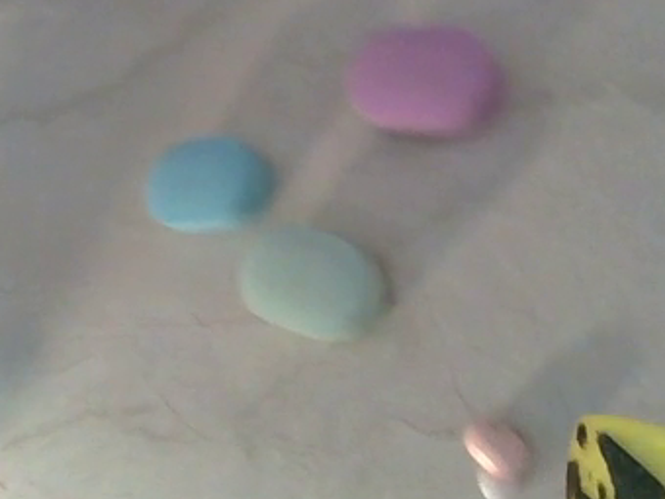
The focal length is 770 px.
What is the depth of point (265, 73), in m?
0.38
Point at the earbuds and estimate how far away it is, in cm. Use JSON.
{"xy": [495, 449], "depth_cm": 25.7}
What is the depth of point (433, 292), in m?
0.30
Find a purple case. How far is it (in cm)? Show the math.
Position in the image: (425, 77)
Edge pixels: (347, 82), (503, 82)
Apparent span = 503 − 347 = 156 px
Actual span ≈ 6.1 cm
Depth = focal length × actual span ÷ apparent span = 770 × 6.1 ÷ 156 = 30.1 cm
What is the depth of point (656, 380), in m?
0.25
